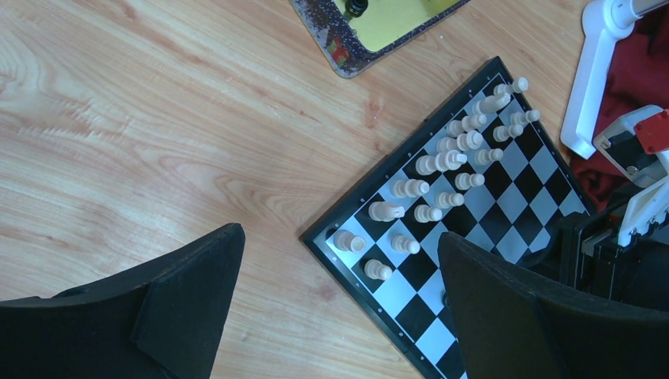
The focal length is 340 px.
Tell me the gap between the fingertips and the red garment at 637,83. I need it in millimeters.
approximately 426 mm

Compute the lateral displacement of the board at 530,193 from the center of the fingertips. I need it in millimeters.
202 mm to the right

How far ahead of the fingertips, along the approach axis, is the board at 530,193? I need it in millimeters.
approximately 155 mm

